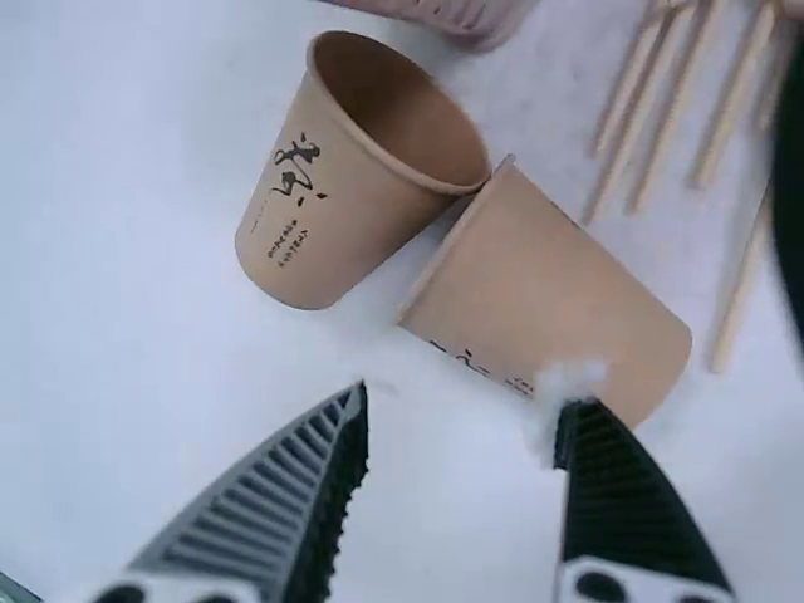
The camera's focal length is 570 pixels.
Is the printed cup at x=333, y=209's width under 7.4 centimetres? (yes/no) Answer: yes
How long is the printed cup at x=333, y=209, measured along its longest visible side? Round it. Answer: 10 centimetres
